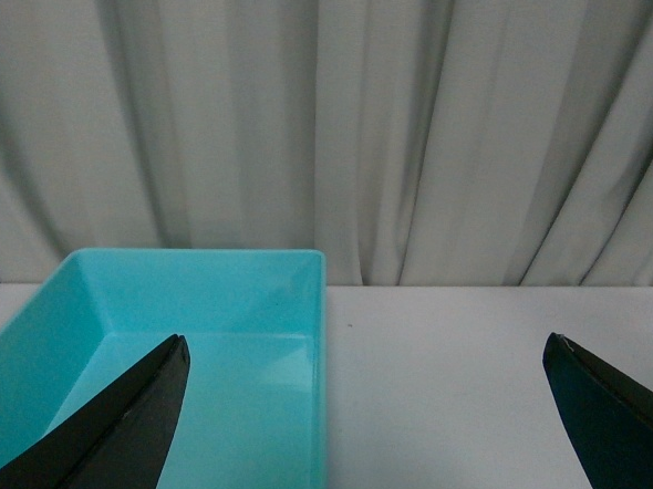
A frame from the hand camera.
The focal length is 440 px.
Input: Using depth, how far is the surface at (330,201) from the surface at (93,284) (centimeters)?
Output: Around 25.3 cm, point to point.
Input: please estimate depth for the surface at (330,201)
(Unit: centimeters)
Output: The surface at (330,201) sits about 46.9 cm away.
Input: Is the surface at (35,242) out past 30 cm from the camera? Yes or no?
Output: yes
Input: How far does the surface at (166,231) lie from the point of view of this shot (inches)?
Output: The surface at (166,231) sits about 19.7 in away.
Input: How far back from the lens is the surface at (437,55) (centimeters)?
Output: About 40.7 cm from the camera.
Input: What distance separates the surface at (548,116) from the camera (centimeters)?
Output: I'd estimate 41.9 cm.
